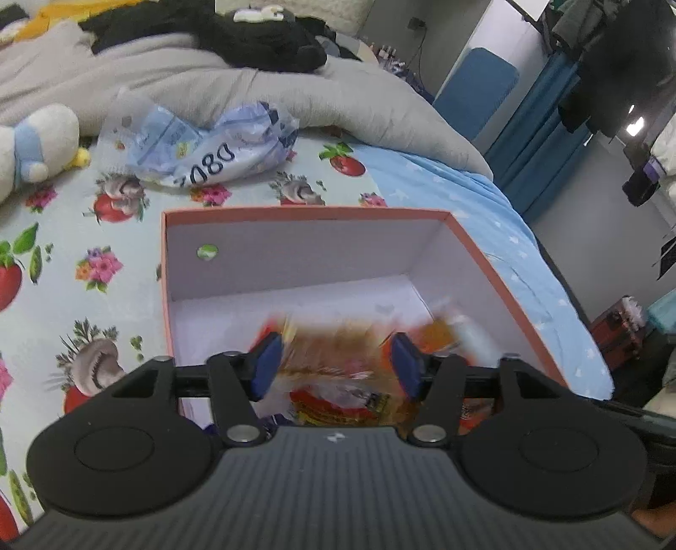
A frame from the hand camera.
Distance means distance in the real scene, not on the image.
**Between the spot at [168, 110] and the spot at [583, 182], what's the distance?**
224.2 cm.

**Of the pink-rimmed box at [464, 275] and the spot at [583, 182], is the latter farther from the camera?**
Yes.

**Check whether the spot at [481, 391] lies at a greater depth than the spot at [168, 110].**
No.

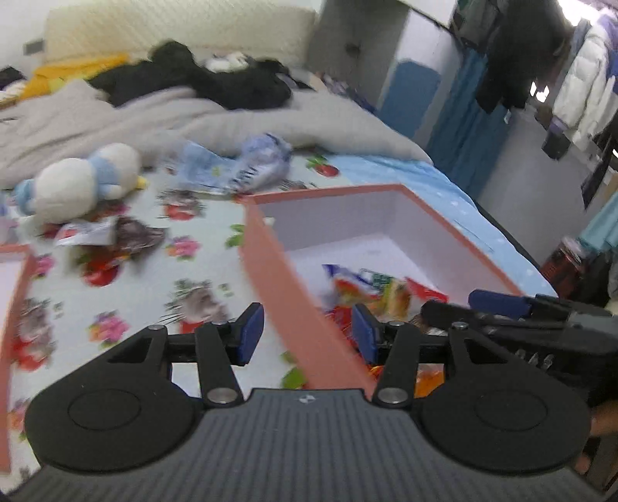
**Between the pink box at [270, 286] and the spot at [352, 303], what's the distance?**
10.0 cm.

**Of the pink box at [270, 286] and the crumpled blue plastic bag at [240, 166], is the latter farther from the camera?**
Yes.

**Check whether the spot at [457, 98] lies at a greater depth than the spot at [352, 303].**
Yes.

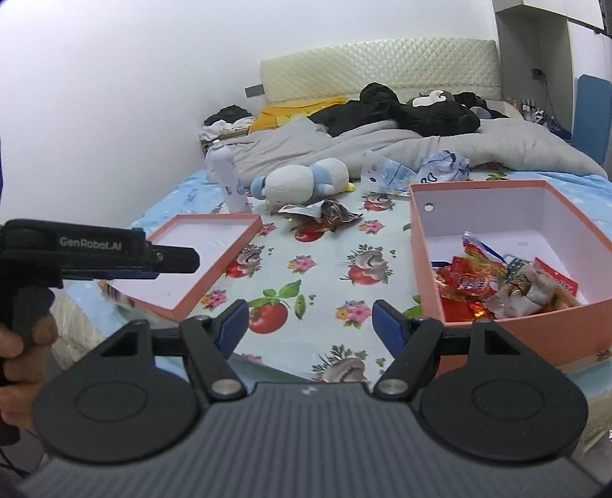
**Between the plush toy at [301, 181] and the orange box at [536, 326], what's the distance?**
59.8 cm.

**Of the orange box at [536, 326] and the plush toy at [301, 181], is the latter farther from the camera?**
Yes.

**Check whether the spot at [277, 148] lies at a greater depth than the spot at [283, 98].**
No.

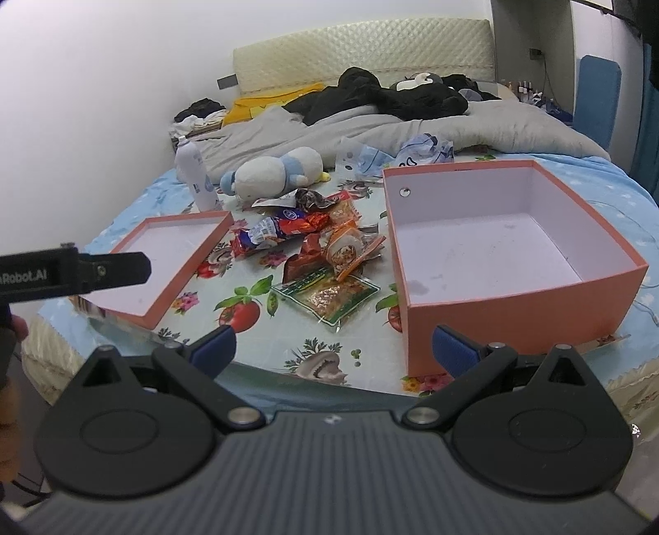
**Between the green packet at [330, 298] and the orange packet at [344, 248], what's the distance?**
8.0 cm.

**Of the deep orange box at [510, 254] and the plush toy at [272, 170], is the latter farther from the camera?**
Yes.

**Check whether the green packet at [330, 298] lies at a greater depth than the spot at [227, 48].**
No.

